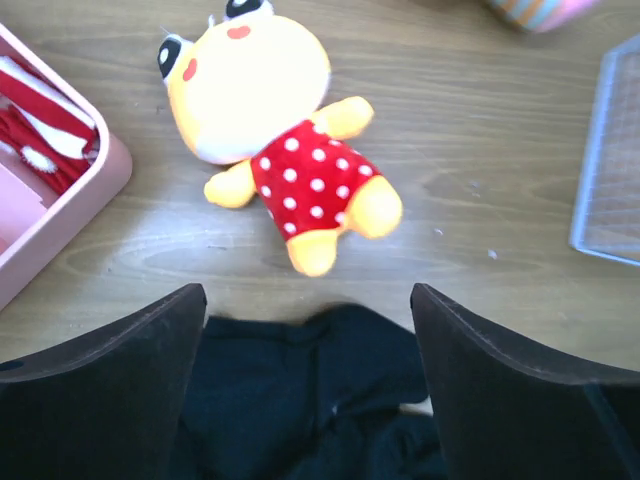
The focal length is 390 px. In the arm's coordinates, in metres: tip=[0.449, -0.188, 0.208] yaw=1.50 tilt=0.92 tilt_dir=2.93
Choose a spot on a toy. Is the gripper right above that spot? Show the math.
Toy: pixel (247, 87)
Going straight down, the gripper lands at: (275, 273)
Error right in the picture ~ -0.024 m
Error up in the picture ~ 0.122 m
Picture right, in the arm's axes = (cos(yaw), sin(yaw)) = (cos(1.50), sin(1.50)) = (0.071, 0.997)
Picture up, in the arm's axes = (-sin(yaw), cos(yaw)) = (-0.997, 0.071)
Move = error right * picture right + error up * picture up = -0.024 * (0.071, 0.997) + 0.122 * (-0.997, 0.071) = (-0.123, -0.015) m
New position = tip + move = (0.449, -0.188) + (-0.123, -0.015) = (0.326, -0.203) m
Distance to move = sqrt((-0.123)**2 + (-0.015)**2) = 0.124 m
Lined up (within 0.02 m)? 0.124 >= 0.02, so no
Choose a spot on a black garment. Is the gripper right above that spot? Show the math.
Black garment: pixel (287, 402)
Going straight down, the gripper lands at: (275, 273)
Error right in the picture ~ 0.010 m
Error up in the picture ~ -0.107 m
Picture right, in the arm's axes = (cos(yaw), sin(yaw)) = (cos(1.50), sin(1.50)) = (0.071, 0.997)
Picture up, in the arm's axes = (-sin(yaw), cos(yaw)) = (-0.997, 0.071)
Move = error right * picture right + error up * picture up = 0.010 * (0.071, 0.997) + (-0.107) * (-0.997, 0.071) = (0.107, 0.002) m
New position = tip + move = (0.449, -0.188) + (0.107, 0.002) = (0.556, -0.186) m
Distance to move = sqrt(0.107**2 + 0.002**2) = 0.107 m
Lined up (within 0.02 m)? 0.107 >= 0.02, so no
